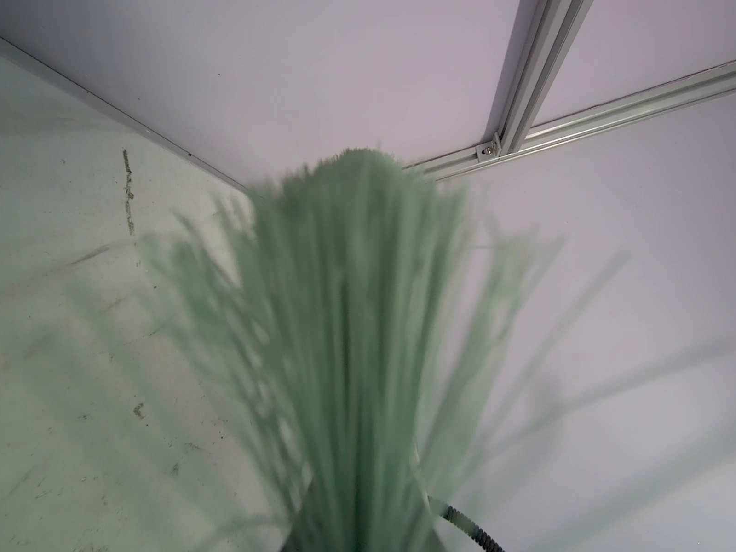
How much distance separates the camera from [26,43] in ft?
0.697

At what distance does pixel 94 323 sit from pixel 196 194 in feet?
0.541

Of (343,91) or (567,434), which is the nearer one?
(343,91)

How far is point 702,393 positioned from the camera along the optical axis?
0.442m

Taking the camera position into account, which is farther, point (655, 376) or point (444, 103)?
point (655, 376)

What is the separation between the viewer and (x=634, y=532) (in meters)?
0.447

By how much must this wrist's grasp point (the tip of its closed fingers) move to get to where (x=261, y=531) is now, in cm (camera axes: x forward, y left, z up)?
(22.8, 10.9, -19.7)

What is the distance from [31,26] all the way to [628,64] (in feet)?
1.930

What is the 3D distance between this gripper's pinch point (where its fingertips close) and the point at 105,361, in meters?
0.214

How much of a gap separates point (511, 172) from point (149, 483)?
0.577 m

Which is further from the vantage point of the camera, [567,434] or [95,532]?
[567,434]

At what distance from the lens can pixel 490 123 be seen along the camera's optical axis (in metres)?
0.457

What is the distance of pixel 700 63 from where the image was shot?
419mm

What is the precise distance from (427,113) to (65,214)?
1.232 feet

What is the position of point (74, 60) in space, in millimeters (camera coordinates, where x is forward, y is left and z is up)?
(234, 226, 155)

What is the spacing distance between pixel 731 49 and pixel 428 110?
0.405m

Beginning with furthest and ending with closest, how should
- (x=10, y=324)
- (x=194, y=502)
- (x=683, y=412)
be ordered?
(x=683, y=412) > (x=194, y=502) > (x=10, y=324)

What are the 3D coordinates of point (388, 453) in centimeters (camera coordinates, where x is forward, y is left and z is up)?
(7.4, -0.5, -3.9)

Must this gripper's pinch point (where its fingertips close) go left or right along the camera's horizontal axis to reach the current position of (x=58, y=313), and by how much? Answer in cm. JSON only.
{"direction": "left", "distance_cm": 19.0}

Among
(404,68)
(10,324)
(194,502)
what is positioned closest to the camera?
(10,324)

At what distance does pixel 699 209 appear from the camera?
18.02 inches

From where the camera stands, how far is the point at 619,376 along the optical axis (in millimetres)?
465

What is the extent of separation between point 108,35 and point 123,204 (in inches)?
4.48

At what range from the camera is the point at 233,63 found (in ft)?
0.880

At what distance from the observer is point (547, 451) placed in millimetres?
479

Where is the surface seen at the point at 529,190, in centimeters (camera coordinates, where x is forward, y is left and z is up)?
(51.0, -26.4, 13.2)

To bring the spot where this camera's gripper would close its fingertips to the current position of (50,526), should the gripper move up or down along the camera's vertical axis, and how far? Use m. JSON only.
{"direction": "down", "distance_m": 0.077}
